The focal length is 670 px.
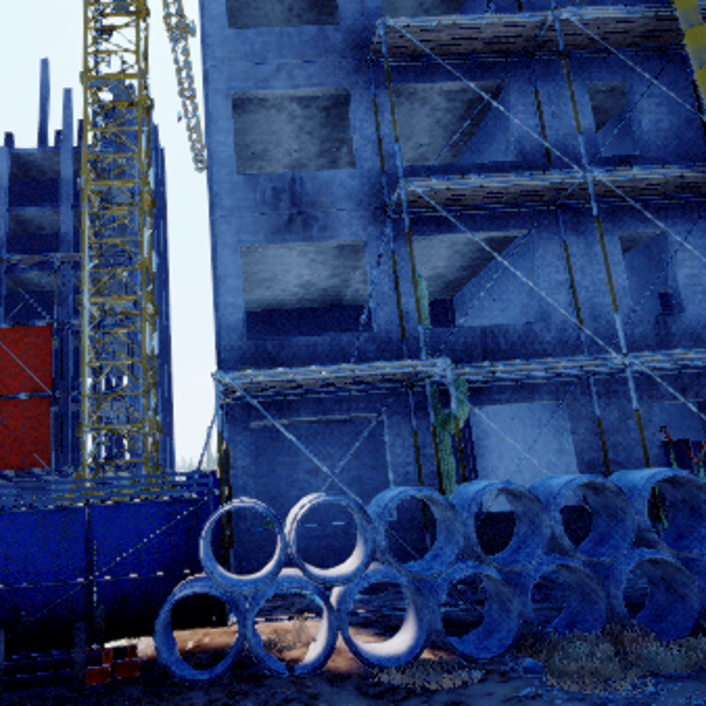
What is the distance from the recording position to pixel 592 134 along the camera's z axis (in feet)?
55.3

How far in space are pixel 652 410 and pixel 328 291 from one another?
985 centimetres

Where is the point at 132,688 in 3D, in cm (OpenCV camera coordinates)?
(-295, 440, 892)

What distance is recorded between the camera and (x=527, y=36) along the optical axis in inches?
635

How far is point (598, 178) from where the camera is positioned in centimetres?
1464

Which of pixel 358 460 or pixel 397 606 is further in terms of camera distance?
pixel 358 460

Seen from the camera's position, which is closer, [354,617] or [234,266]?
[354,617]

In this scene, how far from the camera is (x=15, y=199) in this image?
4238cm

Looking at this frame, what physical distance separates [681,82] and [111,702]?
18.3 m

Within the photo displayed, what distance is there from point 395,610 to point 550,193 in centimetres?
974

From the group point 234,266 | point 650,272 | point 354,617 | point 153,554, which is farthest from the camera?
point 650,272

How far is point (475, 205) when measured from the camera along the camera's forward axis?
15.8 meters

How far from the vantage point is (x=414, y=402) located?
14967 millimetres

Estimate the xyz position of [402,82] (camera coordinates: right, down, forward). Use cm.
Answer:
(117, -676, 1639)

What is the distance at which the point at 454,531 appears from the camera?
396 inches

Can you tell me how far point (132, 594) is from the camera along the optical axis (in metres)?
10.4

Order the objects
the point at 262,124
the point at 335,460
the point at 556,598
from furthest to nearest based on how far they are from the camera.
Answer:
the point at 335,460 > the point at 262,124 > the point at 556,598

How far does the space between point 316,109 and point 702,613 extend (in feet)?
46.1

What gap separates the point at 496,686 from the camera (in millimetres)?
8446

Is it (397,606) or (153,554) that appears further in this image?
(397,606)

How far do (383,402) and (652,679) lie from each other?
7.50 m

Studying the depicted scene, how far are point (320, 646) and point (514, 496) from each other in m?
3.64

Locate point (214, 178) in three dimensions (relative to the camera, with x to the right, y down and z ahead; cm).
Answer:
(-331, -415, 1524)
